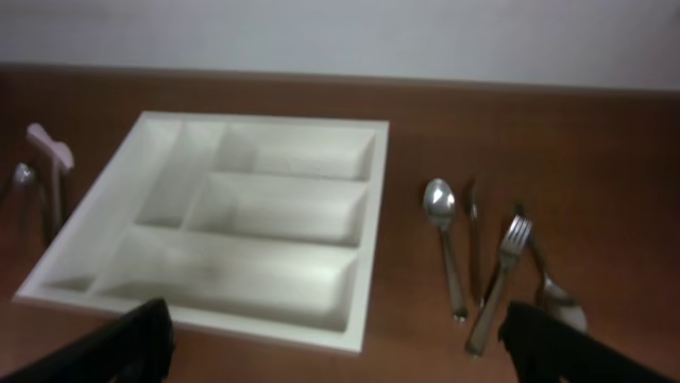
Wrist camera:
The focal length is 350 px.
<question>distance gripper fingertips→the spoon at 438,198?
[A] 42.0 centimeters
[B] 19.5 centimeters</question>
<answer>A</answer>
<question>Relative to the gripper, how far over to the left or right is the fork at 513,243?
[A] left 23.4 centimeters
[B] right 23.4 centimeters</question>
<answer>B</answer>
<question>How far forward until the jaws are level with the fork?
[A] 62.8 centimeters
[B] 244.9 centimeters
[C] 124.0 centimeters
[D] 31.8 centimeters</question>
<answer>D</answer>
